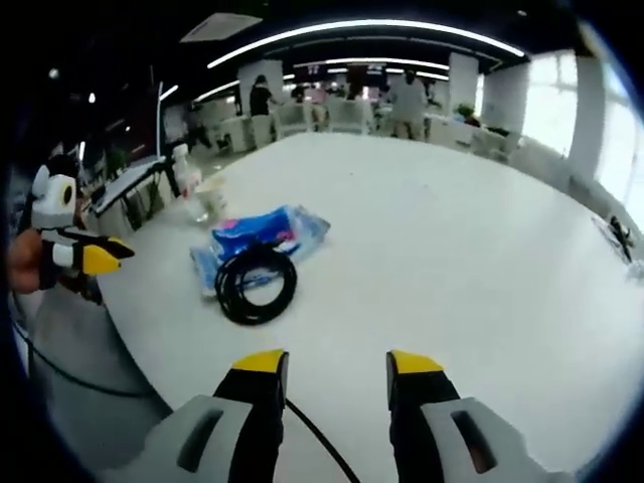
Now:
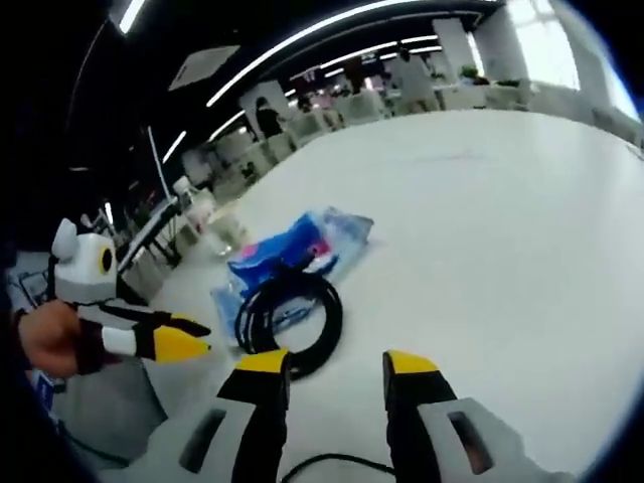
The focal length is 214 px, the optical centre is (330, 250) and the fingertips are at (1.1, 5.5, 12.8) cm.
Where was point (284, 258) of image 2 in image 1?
[259, 236]
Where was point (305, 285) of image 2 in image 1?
[272, 260]
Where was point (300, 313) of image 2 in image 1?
[264, 279]
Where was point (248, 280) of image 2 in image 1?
[225, 246]
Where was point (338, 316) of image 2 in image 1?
[292, 285]
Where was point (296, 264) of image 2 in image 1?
[268, 243]
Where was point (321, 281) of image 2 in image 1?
[285, 259]
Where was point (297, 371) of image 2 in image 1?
[257, 319]
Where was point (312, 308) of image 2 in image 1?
[274, 277]
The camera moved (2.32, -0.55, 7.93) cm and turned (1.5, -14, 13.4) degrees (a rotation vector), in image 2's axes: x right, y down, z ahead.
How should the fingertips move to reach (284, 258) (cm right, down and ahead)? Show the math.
Match in image 1: (259, 236)
Lens distortion: too large to triangulate
Depth by eye ≈ 24.5 cm
Right of the camera = (x − centre x) × depth ÷ focal length = (284 − 330) × 24.5 ÷ 214 = -5.3 cm
Down from the camera = (y − centre y) × depth ÷ focal length = (258 − 250) × 24.5 ÷ 214 = 0.9 cm
From the fingertips = (right, down, depth) − fingertips = (-5.3, 0.9, 24.5) − (1.1, 5.5, 12.8) = (-6.4, -4.6, 11.7) cm
Between the fingers? no
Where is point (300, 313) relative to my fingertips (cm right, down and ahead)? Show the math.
Match in image 1: (264, 279)
Lens distortion: small
Without the rotation = (264, 279) rotated by (-1.5, 14, -13.4) degrees = (326, 292)
Disparity in x = 326 − 300 = 26 px
Pixels from centre = 326 − 330 = -4 px
Depth = (focal length × move right − pixels from centre × move ahead) ÷ disparity = (214 × 2.32 − (-4) × 7.93) ÷ 26 = (496.48 − (-31.72)) ÷ 26 = 528.2 ÷ 26 = 20.3 cm
Right of the camera ≈ -3.0 cm
Down from the camera ≈ 6.2 cm
From the fingertips = (right, down, depth) − fingertips = (-3.0, 6.2, 20.3) − (1.1, 5.5, 12.8) = (-4.1, 0.7, 7.5) cm
Between the fingers? no
